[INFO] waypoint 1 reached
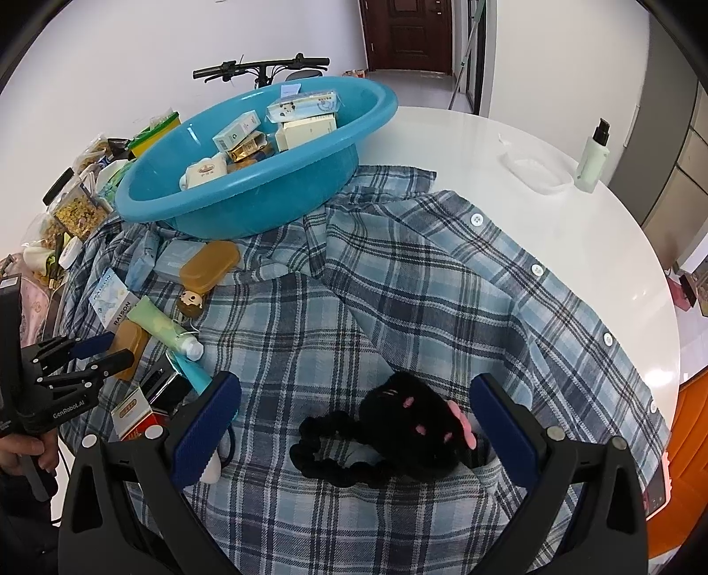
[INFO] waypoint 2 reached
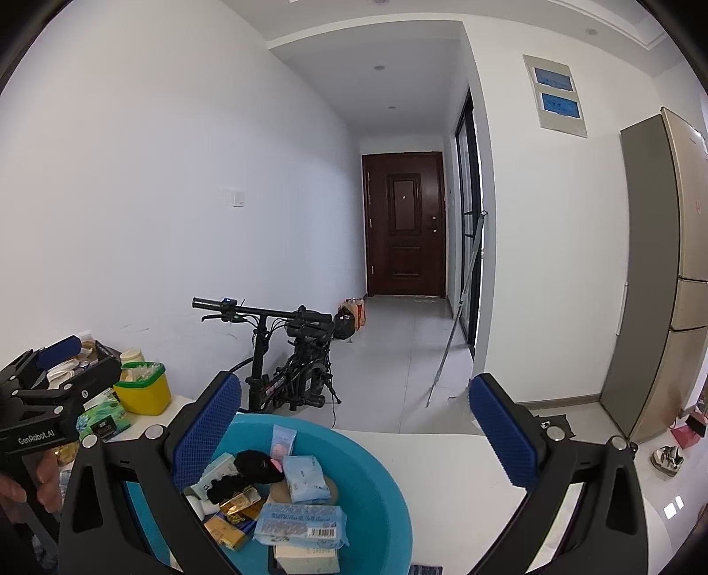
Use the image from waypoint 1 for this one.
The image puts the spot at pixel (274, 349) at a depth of seven inches.
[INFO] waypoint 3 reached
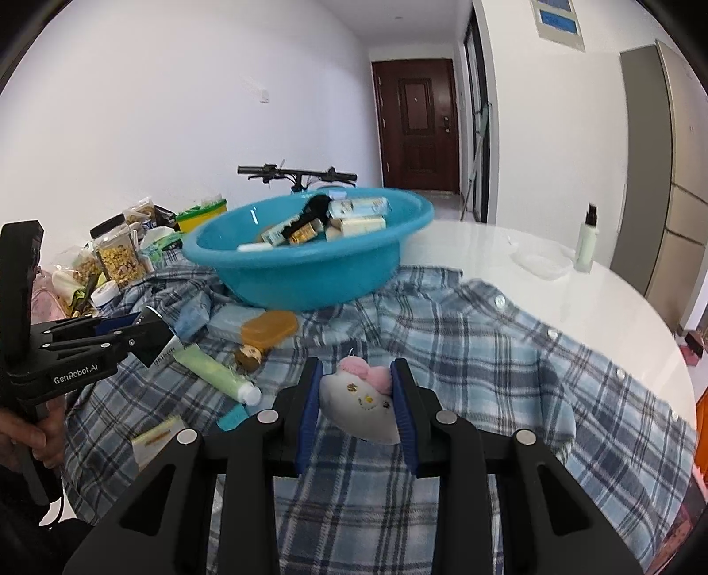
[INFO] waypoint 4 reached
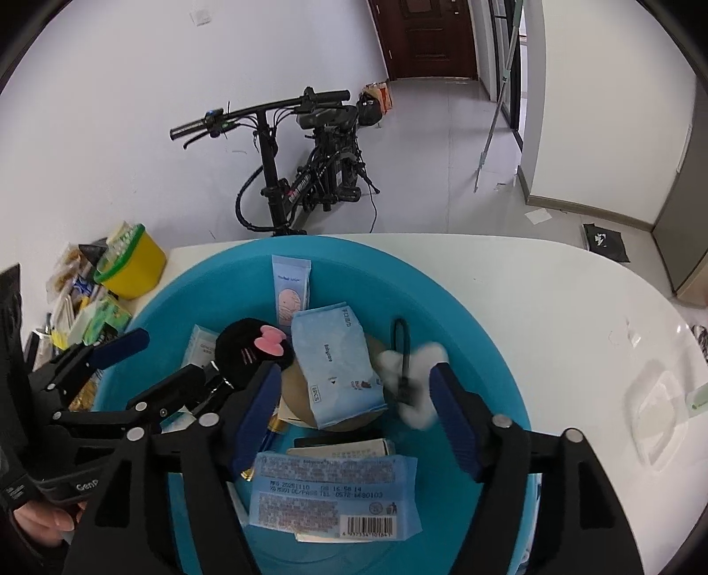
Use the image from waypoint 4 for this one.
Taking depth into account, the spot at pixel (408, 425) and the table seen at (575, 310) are seven inches apart.
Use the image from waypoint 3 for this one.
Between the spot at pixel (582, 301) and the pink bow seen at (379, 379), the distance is thirteen inches.
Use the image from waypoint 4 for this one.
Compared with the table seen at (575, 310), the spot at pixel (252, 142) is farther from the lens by thirty inches.
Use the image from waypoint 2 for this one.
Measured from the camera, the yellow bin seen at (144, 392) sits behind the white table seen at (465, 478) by four inches.
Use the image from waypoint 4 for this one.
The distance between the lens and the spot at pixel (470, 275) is nine inches.
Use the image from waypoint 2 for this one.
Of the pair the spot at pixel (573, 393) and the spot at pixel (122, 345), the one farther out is the spot at pixel (573, 393).
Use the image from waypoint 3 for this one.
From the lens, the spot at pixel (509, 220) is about fifty-eight inches away.
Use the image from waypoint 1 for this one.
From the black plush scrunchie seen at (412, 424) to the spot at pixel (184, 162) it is sixteen inches.
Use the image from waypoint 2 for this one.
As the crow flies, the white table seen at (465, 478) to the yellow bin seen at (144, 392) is twenty-two inches.
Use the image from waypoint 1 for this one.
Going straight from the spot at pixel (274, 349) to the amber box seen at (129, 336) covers six inches.
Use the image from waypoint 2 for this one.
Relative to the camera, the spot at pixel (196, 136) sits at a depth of thirty-nine inches.
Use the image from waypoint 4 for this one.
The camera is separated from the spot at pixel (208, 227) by thirty-three inches.
